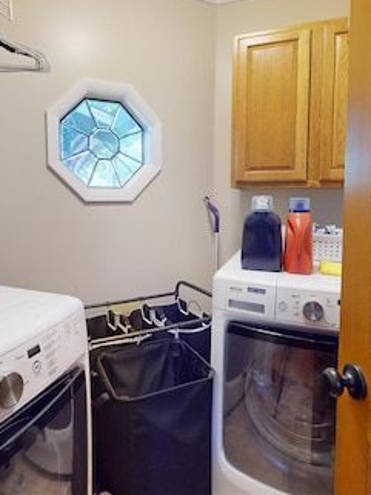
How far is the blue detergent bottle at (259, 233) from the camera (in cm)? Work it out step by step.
Edges: (262, 195), (262, 271)
True size ≈ 30.1 cm
Size in pixels = 271 - 195 = 76 px
Focal length ≈ 370 px
Depth = focal length * true size / size in pixels = 370 * 30.1 / 76 = 146.5 cm
